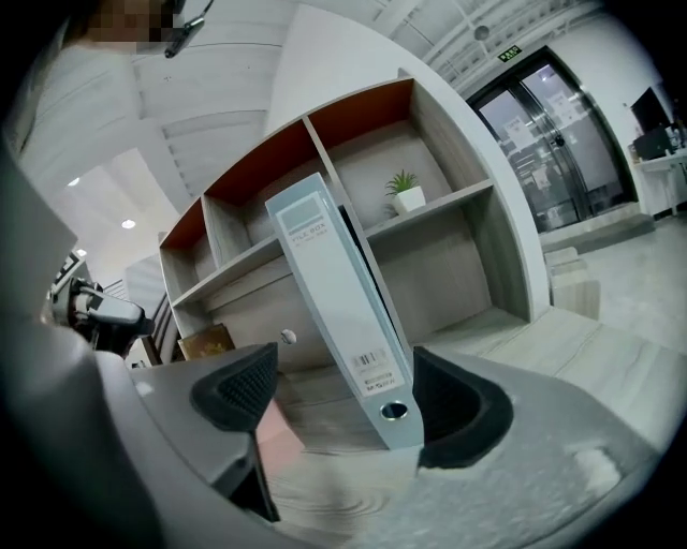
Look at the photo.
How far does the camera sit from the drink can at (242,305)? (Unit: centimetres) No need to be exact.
Can't see any drink can.

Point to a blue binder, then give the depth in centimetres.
(338,301), 13 cm

